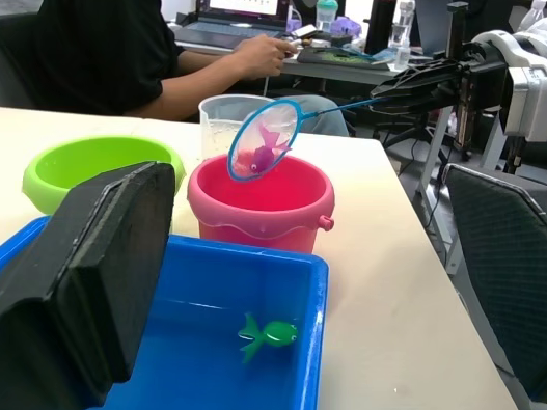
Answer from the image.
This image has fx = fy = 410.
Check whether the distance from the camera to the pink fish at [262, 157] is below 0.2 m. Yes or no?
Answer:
no
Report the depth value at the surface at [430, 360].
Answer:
29.2 cm
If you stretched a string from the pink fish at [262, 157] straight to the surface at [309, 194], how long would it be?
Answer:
5.1 cm
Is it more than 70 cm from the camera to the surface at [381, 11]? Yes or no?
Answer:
yes
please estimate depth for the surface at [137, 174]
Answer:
7.8 cm
